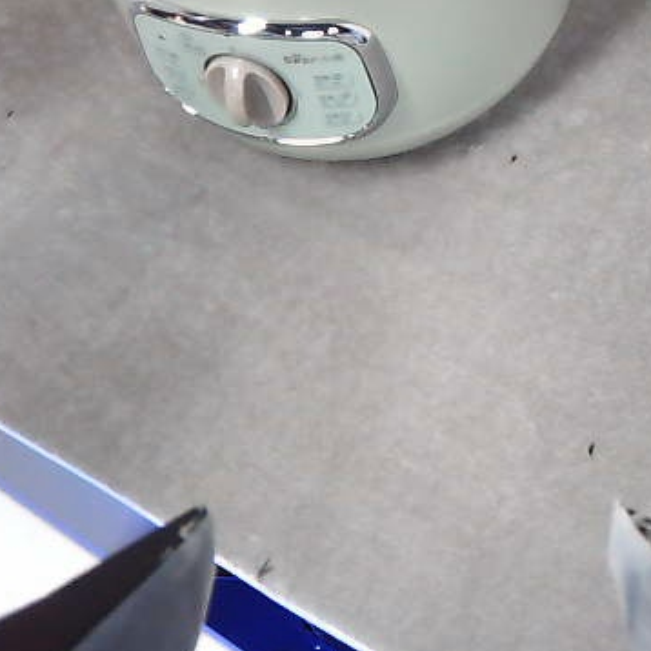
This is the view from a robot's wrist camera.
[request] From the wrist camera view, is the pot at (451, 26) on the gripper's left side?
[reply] no
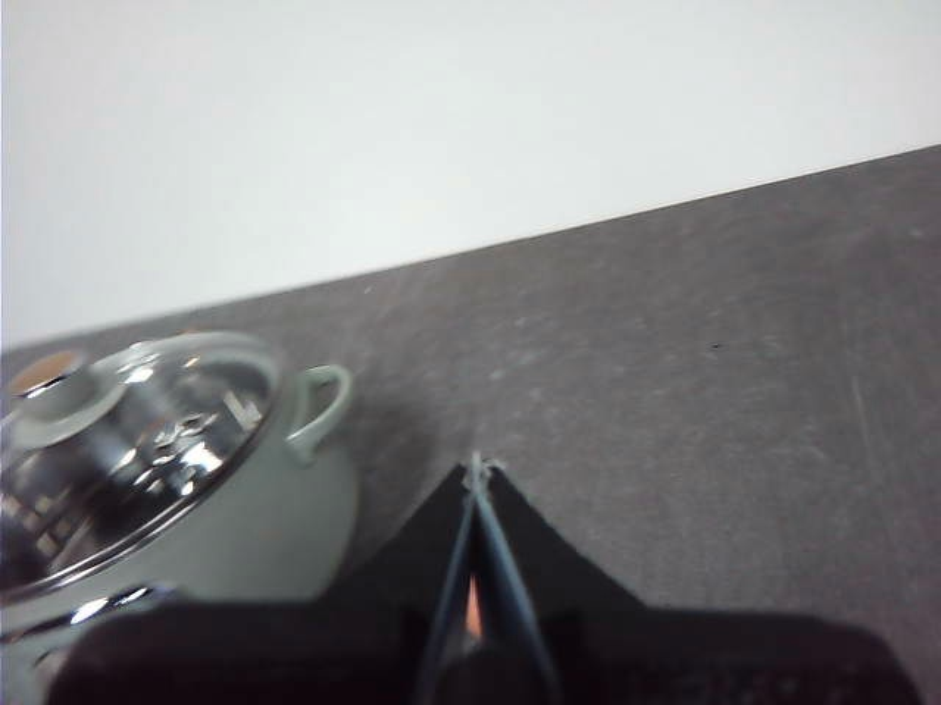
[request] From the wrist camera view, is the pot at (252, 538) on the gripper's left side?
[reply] yes
